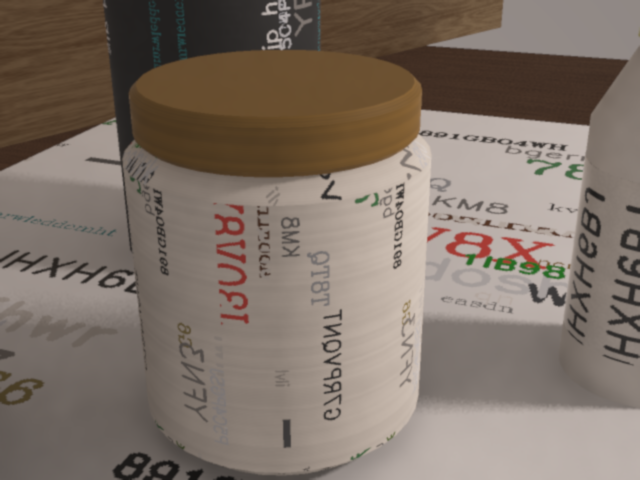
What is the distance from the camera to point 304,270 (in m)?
0.204

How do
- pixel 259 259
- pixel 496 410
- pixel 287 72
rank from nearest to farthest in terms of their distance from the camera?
pixel 259 259, pixel 287 72, pixel 496 410

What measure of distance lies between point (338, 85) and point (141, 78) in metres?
0.054

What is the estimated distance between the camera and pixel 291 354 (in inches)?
8.39

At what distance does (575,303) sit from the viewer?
0.272 meters

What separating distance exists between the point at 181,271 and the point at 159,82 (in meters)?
0.052

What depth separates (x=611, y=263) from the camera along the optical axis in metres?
0.253

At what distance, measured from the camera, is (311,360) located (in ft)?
0.705

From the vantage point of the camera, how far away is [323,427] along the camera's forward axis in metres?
0.225

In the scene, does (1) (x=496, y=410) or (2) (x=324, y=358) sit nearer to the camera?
(2) (x=324, y=358)

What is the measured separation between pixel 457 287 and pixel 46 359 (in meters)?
0.161

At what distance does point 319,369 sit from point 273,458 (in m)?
0.030

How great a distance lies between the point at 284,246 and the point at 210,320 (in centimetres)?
3.0

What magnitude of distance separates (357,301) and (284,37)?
14.2 cm

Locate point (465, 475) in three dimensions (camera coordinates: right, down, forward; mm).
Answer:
(41, 67, 236)

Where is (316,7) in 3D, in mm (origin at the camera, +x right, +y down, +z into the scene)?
(-1, -93, 333)

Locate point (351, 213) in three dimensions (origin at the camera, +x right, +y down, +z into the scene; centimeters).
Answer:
(0.8, -0.6, 20.2)

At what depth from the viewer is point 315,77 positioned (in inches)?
8.95

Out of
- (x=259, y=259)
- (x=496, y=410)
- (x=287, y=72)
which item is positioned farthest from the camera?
(x=496, y=410)

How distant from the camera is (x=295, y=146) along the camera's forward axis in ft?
0.636

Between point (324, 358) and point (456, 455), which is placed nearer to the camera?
point (324, 358)

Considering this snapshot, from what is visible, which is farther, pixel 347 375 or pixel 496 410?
pixel 496 410

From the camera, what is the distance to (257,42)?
1.022 feet
